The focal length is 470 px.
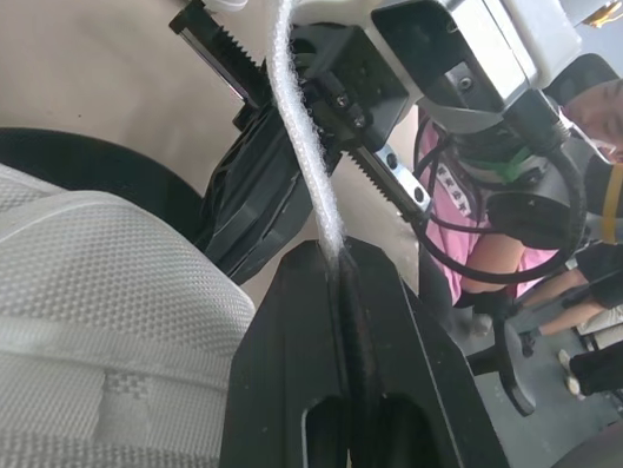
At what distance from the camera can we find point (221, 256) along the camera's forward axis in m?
0.14

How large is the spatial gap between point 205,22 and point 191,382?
126 millimetres

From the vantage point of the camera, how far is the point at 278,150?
15.1 cm

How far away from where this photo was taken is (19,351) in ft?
0.25

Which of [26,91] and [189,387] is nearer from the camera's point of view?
[189,387]

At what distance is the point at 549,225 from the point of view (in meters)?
0.32

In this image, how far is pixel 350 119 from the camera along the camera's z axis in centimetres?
15.3

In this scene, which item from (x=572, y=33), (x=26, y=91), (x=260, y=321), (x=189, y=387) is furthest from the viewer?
(x=26, y=91)

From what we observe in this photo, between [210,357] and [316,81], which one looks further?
[316,81]

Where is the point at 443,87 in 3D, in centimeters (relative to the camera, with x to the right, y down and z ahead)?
(4.0, -4.5, 14.5)

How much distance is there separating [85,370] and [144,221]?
37mm

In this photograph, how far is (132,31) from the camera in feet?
0.75

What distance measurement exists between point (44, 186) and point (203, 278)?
4.0cm

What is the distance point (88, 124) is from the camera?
176 millimetres

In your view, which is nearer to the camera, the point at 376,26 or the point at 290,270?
the point at 290,270

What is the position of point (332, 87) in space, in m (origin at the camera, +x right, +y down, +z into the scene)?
(0.007, -0.046, 0.148)

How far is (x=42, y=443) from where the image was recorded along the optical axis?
68 mm

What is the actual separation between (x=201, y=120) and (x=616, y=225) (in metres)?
0.26

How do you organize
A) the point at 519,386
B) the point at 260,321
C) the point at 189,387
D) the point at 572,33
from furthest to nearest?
the point at 519,386 > the point at 572,33 > the point at 189,387 > the point at 260,321

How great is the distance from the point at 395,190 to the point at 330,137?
37 mm

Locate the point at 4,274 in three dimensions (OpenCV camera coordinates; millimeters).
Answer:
(-57, 7, 82)

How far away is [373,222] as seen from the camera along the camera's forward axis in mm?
345

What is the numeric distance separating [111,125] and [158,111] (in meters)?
0.03
